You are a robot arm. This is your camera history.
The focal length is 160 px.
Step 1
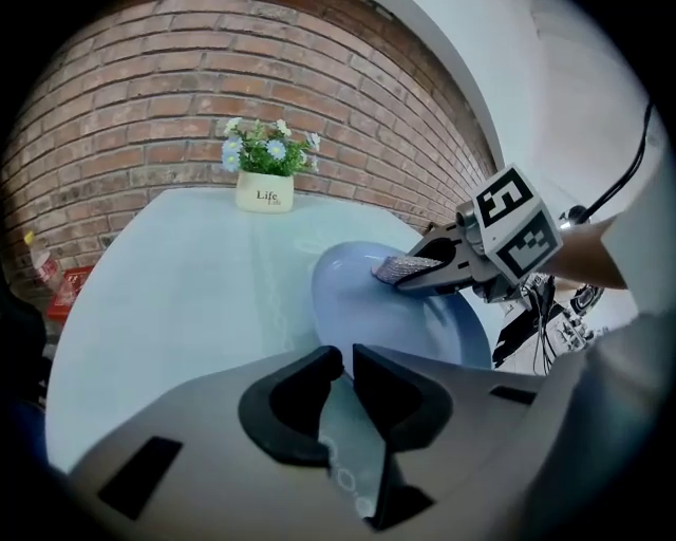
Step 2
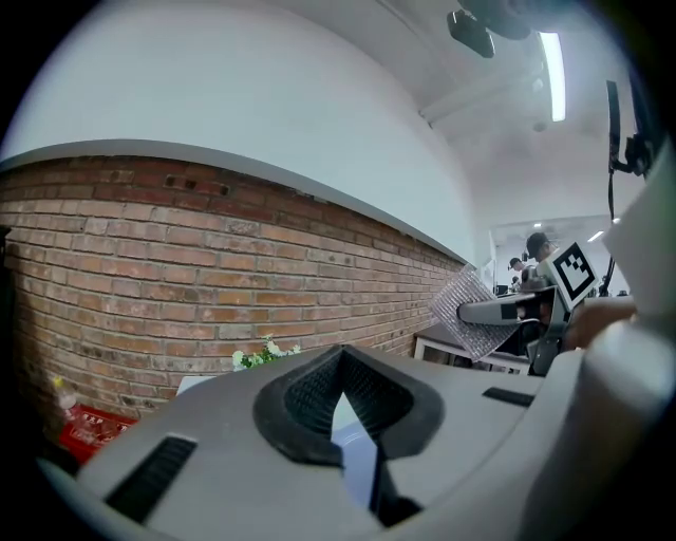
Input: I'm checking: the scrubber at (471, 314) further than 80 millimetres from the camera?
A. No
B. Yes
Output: B
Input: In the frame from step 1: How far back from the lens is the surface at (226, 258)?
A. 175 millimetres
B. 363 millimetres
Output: A
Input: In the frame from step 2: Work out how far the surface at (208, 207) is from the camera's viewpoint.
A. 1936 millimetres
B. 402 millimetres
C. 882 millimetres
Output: B
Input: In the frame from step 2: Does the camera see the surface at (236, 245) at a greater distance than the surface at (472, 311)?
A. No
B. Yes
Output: B
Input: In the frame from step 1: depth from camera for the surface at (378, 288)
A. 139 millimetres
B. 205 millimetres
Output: B
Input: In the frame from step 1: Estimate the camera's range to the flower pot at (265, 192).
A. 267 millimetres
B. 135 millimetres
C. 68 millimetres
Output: A
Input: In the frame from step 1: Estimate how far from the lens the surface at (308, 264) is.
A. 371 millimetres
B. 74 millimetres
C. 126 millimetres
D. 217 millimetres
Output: D
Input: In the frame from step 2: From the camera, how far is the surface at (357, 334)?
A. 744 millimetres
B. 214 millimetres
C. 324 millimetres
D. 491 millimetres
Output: A
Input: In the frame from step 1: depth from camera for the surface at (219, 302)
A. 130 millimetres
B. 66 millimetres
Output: A
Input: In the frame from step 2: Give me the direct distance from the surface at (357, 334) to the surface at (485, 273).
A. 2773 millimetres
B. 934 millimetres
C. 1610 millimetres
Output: A
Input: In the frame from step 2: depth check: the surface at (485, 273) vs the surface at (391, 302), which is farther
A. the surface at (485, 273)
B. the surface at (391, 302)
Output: A
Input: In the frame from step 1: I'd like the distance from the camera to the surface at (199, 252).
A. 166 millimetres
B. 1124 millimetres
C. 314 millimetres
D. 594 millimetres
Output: A
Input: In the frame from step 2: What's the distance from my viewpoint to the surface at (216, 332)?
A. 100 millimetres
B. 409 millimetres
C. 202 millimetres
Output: B
